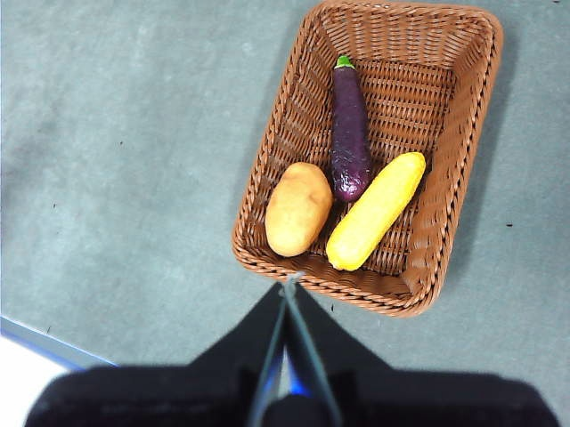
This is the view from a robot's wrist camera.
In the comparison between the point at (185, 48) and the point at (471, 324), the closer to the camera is the point at (471, 324).
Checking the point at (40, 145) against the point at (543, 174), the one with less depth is the point at (543, 174).
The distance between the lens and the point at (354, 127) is 0.39 m.
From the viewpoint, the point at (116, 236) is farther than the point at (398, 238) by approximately 0.09 m.
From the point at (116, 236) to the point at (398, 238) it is 0.33 m.
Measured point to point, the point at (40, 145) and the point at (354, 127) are 0.43 m apart.
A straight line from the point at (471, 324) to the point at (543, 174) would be 0.16 m long.
